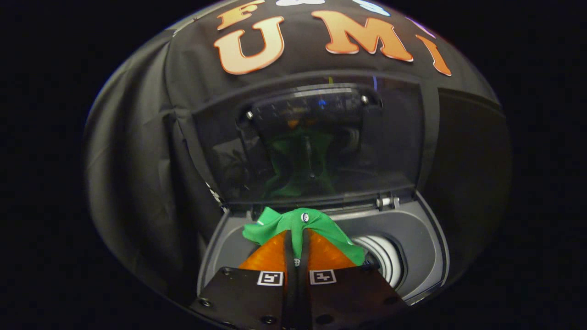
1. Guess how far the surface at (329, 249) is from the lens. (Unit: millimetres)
99 mm.
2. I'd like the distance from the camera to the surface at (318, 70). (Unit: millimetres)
418 mm.
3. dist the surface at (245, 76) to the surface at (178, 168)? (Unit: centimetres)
53.2 cm.
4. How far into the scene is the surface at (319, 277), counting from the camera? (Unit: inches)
2.4 in.
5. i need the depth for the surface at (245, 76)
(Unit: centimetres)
45.7 cm.
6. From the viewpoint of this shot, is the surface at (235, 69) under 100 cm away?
Yes.
